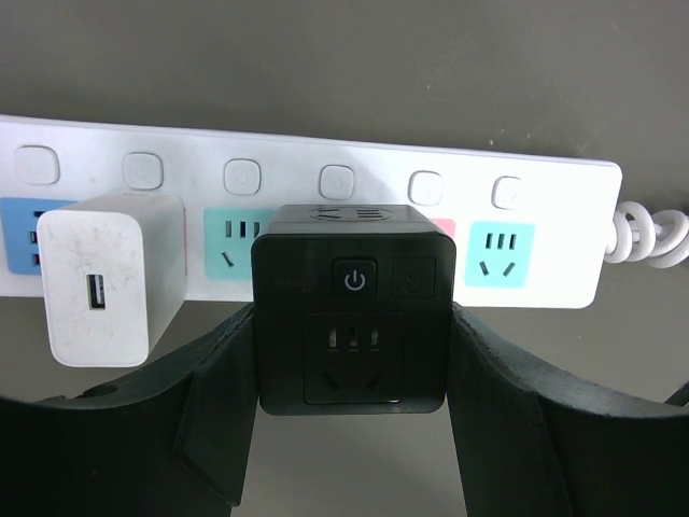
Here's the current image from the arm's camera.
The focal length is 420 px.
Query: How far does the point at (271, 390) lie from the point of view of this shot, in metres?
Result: 0.126 m
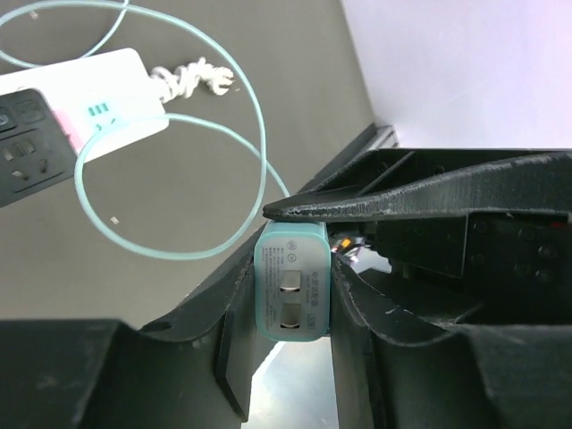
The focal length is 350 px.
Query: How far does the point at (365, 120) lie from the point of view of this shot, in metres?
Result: 0.710 m
